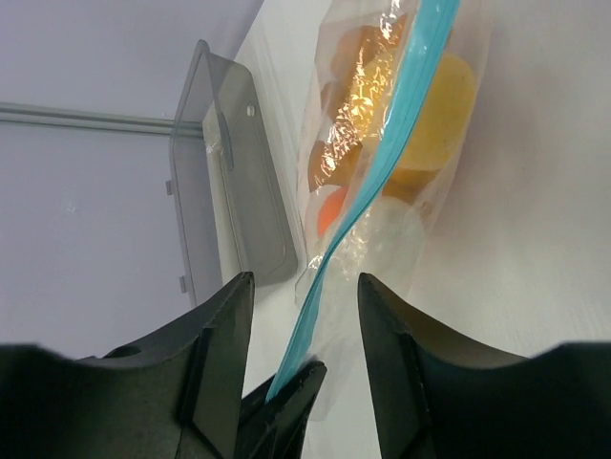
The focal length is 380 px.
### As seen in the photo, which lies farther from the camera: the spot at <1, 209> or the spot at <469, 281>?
the spot at <1, 209>

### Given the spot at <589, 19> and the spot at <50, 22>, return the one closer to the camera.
the spot at <589, 19>

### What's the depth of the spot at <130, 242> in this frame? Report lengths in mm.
787 millimetres

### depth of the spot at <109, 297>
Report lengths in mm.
740 millimetres

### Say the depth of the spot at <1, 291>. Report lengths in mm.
657 millimetres

